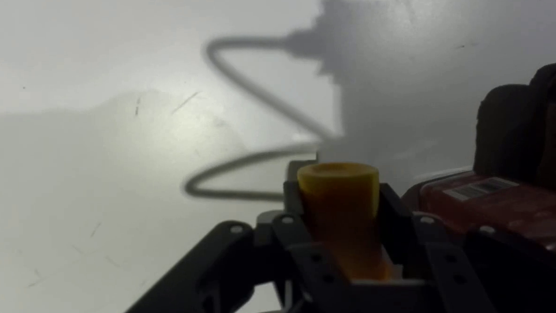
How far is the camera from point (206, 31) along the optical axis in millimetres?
191

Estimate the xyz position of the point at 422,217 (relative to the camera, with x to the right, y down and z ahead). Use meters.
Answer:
(0.054, 0.023, 0.129)

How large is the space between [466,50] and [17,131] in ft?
0.870

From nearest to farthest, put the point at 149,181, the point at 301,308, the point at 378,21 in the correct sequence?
the point at 301,308 → the point at 378,21 → the point at 149,181

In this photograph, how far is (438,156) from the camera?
0.665 feet

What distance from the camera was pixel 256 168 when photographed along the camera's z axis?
20.7cm

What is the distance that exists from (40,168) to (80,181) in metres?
0.025

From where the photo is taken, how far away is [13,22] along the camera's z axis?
193 mm

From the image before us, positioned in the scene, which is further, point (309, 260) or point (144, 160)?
point (144, 160)

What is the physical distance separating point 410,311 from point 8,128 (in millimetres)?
237

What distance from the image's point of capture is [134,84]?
0.199 metres

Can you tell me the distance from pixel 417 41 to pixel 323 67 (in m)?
0.052

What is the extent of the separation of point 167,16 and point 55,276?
182 millimetres

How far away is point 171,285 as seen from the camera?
0.300ft

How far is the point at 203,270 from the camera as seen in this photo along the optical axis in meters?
0.097

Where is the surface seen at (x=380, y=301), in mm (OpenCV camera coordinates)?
(27, 38, 90)

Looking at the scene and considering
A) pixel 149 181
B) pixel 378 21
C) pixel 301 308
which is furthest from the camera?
pixel 149 181

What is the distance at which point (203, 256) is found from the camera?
104mm

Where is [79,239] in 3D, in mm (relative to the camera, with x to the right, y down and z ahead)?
(-128, 53, 220)

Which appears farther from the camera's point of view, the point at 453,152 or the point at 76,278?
the point at 76,278

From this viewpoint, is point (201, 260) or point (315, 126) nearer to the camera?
point (201, 260)

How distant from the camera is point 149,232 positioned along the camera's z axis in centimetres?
21.8

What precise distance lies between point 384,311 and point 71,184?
0.202 m
